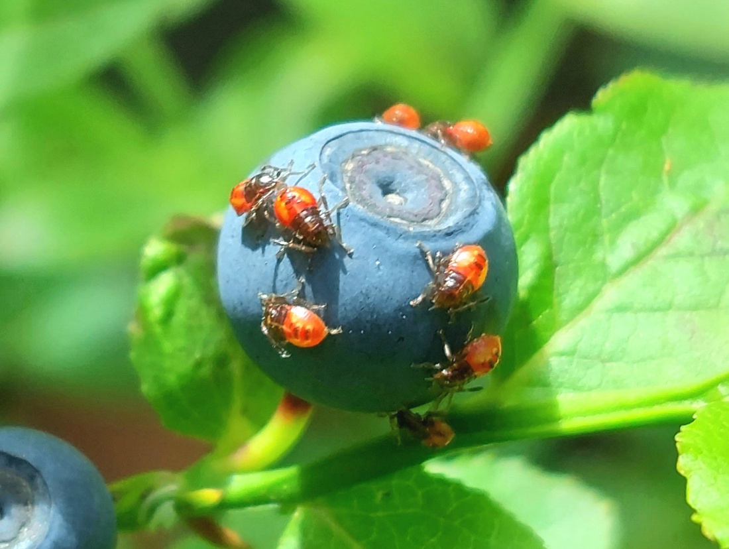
<question>Give me the depth of the red and black insect at pixel (465, 363). (Unit: cm) A rough figure will do. Answer in a sentence.</question>
<answer>It's 4 cm away.</answer>
